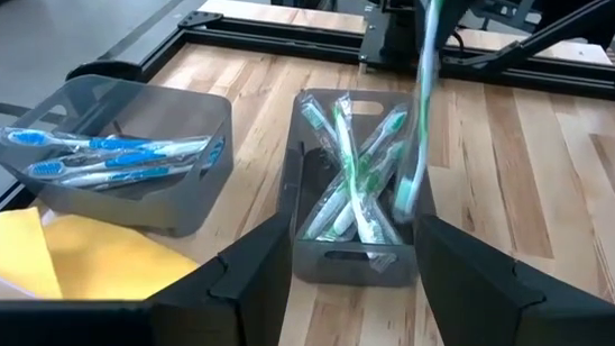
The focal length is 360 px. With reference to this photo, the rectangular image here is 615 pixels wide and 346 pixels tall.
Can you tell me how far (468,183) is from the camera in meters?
0.414

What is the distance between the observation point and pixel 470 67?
21.56 inches

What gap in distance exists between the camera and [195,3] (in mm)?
2821

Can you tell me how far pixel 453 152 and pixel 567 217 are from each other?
14.2 cm

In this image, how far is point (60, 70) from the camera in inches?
87.02

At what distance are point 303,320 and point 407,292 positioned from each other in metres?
0.098

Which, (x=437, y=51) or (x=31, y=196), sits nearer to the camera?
(x=437, y=51)

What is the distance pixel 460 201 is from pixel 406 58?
0.267 m

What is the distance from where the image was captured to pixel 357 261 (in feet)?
0.960

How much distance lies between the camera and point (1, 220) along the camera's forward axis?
33.1cm

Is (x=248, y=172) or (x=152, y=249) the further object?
(x=248, y=172)

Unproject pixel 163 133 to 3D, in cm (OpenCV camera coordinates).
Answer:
(-18.3, -5.1, 46.9)

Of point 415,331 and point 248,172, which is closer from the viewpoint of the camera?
point 415,331

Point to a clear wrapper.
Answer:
(422, 100)

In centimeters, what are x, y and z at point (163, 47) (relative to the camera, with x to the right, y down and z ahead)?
(-23.4, -20.4, 59.9)

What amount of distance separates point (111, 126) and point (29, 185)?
5.07 inches

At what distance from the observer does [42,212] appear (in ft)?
1.284

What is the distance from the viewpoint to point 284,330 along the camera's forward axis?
0.307 meters
